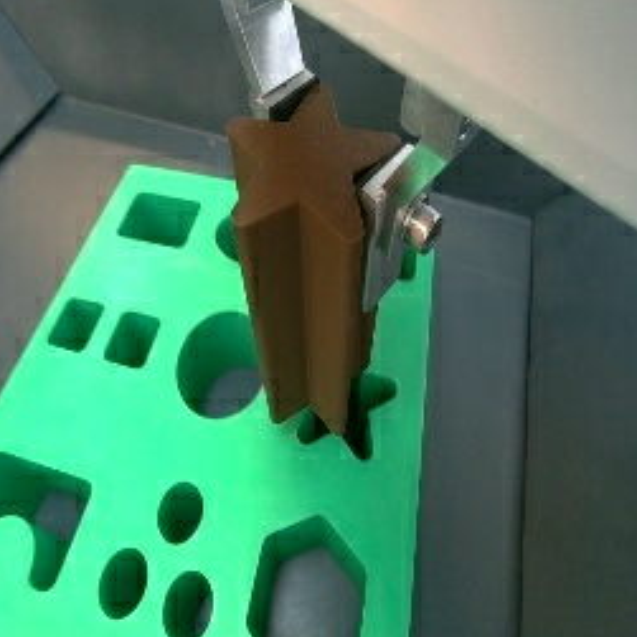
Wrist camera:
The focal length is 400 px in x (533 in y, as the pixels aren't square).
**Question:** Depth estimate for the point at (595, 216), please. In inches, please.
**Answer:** I'd say 10.9 inches.

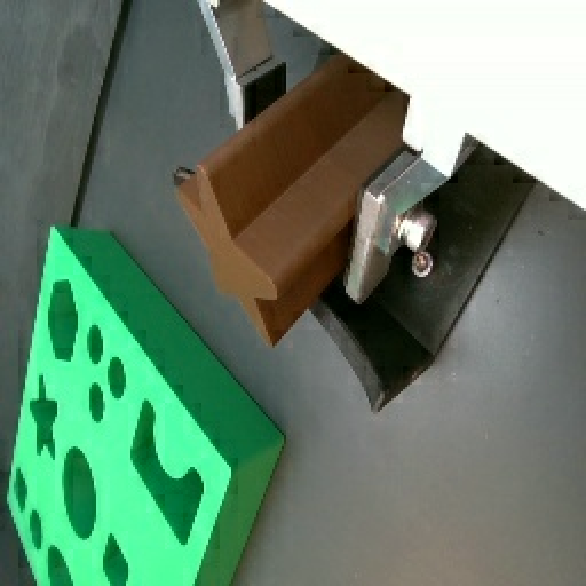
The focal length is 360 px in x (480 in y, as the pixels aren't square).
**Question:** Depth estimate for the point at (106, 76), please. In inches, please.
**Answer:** I'd say 13.0 inches.

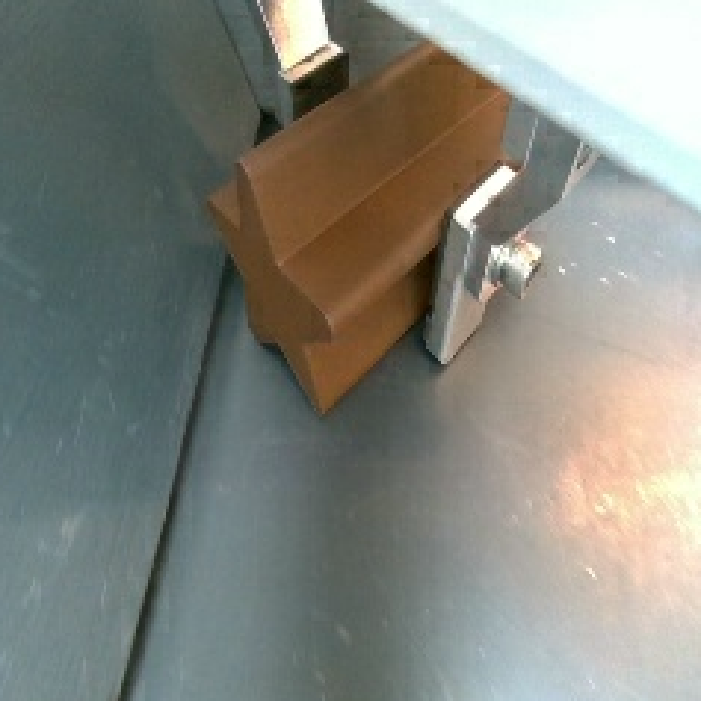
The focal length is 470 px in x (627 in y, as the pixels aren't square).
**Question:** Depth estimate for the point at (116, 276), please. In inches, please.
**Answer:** I'd say 4.5 inches.

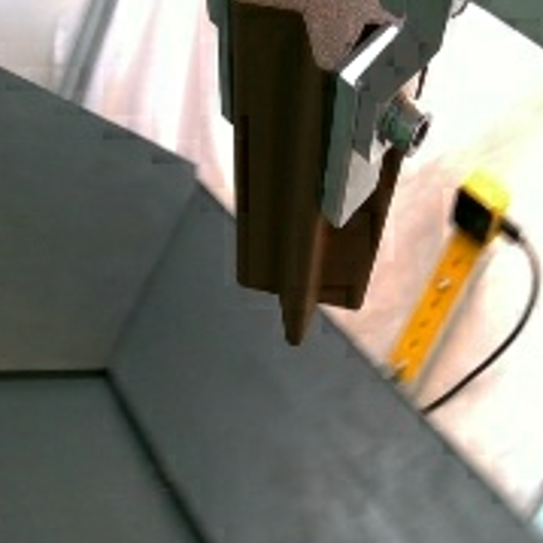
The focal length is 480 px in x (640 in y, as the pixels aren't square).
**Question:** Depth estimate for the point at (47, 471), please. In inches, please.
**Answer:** I'd say 14.3 inches.

